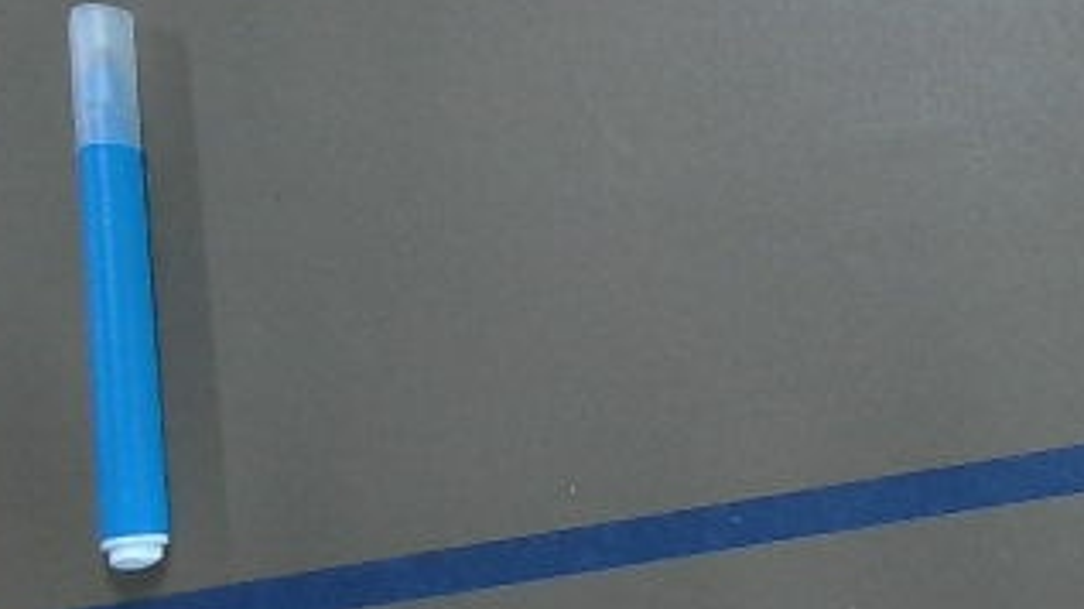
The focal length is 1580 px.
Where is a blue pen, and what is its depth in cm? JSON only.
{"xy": [121, 295], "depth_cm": 36.2}
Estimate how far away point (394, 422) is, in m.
0.358
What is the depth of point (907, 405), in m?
0.344
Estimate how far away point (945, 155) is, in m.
0.354
